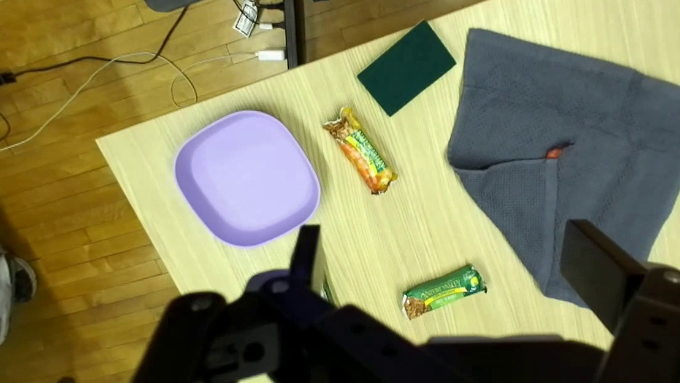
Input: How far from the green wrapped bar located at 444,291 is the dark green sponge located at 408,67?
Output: about 33.4 cm
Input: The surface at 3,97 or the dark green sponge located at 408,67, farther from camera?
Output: the surface at 3,97
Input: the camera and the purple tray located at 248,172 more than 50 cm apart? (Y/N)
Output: Y
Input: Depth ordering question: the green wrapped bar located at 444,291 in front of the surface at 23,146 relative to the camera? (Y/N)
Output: Y
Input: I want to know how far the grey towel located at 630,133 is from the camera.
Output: about 58.7 cm
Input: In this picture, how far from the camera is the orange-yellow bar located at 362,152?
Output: about 59.9 cm
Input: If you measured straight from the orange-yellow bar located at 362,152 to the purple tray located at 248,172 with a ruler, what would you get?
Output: about 17.1 cm
